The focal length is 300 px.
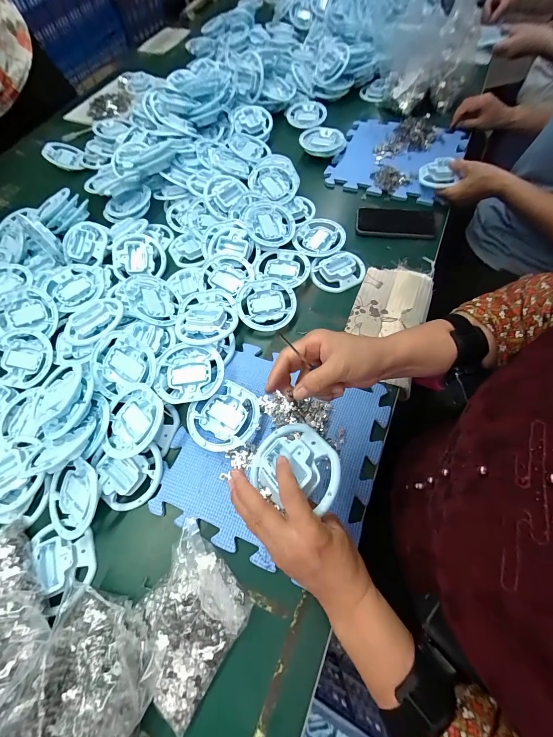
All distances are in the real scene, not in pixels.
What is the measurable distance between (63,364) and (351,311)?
1.595 ft

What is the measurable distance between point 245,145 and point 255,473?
783mm

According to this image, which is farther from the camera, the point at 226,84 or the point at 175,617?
the point at 226,84

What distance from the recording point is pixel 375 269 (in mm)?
571

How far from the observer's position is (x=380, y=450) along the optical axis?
1.386 feet

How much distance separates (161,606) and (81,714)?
9.8cm

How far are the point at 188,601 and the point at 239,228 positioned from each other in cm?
60.4

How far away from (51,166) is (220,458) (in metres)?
0.885

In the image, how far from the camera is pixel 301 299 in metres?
0.557

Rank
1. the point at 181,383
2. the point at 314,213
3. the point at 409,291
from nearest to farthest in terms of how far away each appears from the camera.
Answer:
the point at 181,383
the point at 409,291
the point at 314,213

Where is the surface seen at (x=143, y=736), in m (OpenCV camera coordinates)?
(-0.140, 0.387, 0.315)

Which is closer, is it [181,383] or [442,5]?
[181,383]

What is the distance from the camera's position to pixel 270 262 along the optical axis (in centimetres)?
58.7

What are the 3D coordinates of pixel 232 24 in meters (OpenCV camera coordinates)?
(-0.148, -1.171, 1.021)

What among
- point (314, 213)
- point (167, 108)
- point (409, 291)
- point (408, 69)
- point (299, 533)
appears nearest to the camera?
point (299, 533)

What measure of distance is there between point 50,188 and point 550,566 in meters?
1.123

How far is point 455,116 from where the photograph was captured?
2.507 ft

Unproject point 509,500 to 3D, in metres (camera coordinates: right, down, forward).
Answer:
(0.158, 0.090, 0.203)

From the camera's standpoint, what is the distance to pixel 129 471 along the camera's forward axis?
1.347ft

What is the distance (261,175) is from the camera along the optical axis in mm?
679

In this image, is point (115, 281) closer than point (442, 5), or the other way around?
point (115, 281)

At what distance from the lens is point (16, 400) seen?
488 mm

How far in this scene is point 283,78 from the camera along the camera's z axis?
2.888ft
